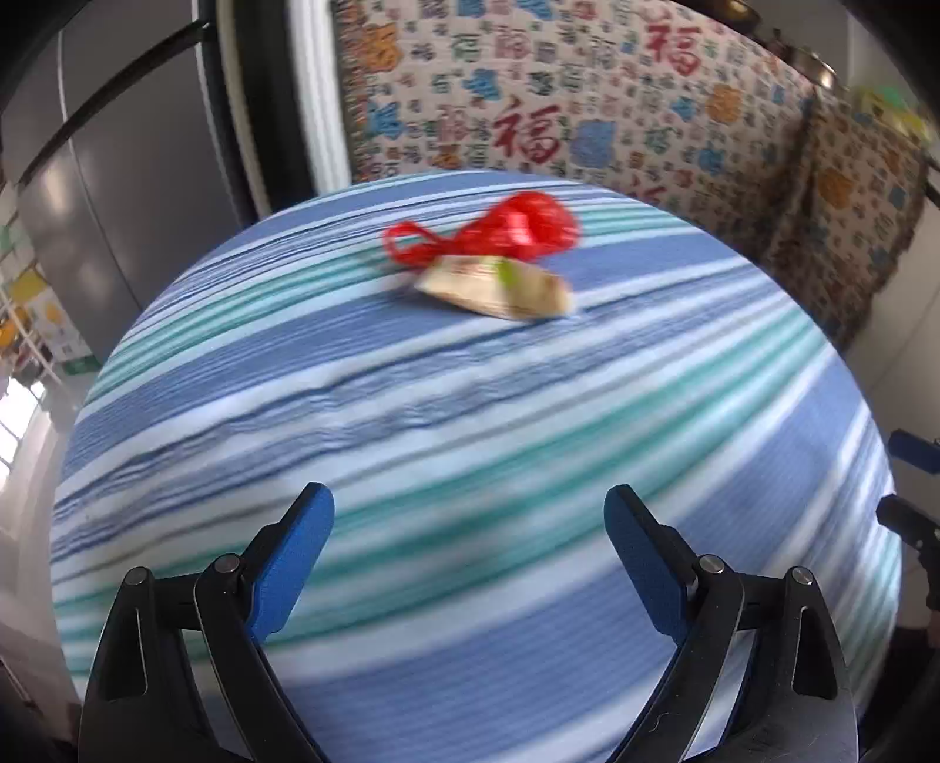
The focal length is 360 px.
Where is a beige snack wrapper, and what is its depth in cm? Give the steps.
Location: (500, 288)
Edge pixels: (423, 271), (572, 302)
Apparent size = √((572 - 423)² + (302 - 271)²) = 152 px
Real size ≈ 8.6 cm
Depth = focal length · real size / apparent size = 360 · 8.6 / 152 = 20.4 cm
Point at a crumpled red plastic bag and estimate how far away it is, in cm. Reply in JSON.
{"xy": [517, 229], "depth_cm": 20.7}
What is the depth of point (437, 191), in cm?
34.1
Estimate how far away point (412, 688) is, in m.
0.10
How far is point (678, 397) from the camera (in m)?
0.18
